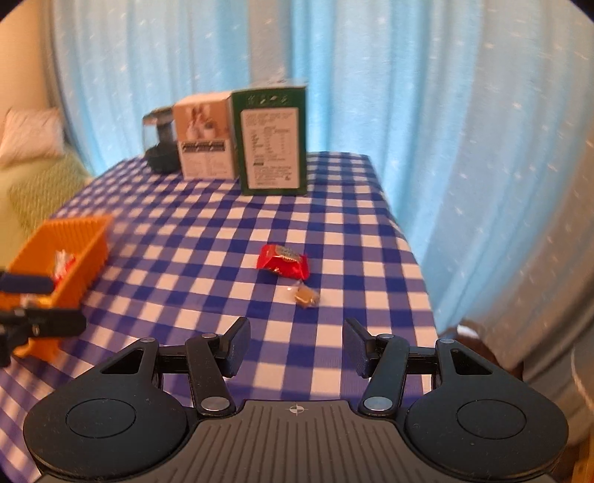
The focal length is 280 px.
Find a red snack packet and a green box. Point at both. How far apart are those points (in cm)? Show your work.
Red snack packet: pixel (277, 259), depth ≈ 34.4 cm
Green box: pixel (269, 116), depth ≈ 41.8 cm
Difference in the image plane ≈ 23.7 cm
Depth difference = 41.8 - 34.4 = 7.4 cm
Distance = sqrt(difference in the image plane^2 + depth difference^2) = sqrt(23.7^2 + 7.4^2) = 24.8 cm
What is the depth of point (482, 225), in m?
0.68
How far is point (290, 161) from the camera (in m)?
0.47
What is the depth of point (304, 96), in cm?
39.4
